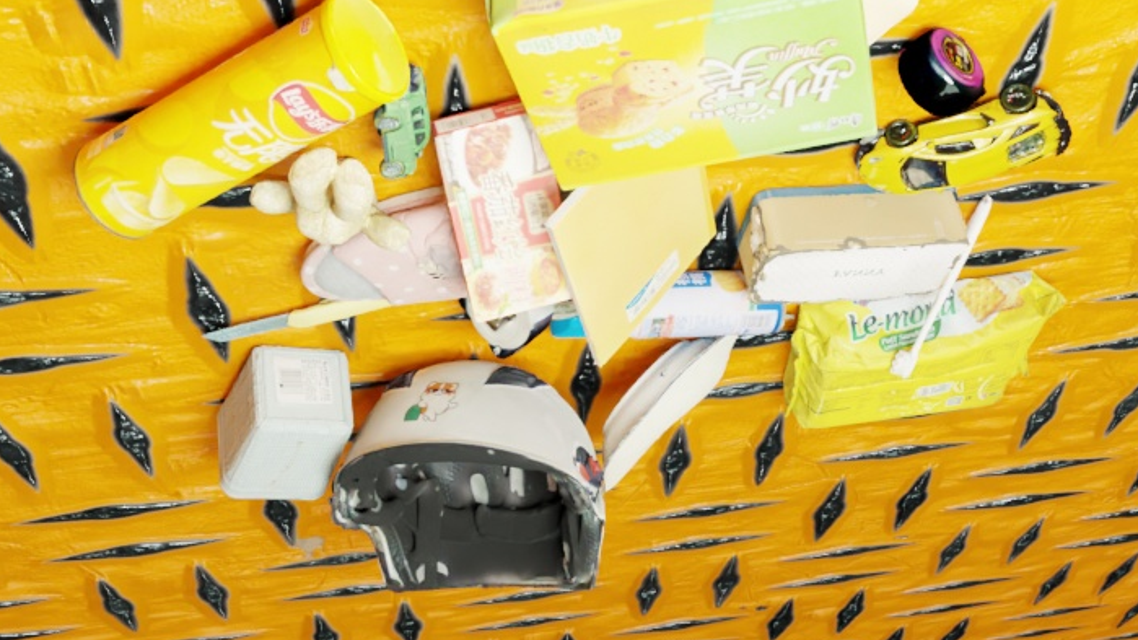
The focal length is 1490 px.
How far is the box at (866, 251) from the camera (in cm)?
116.6
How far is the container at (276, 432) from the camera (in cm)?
122.9
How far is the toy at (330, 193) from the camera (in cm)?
95.7
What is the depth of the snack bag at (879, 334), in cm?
134.5
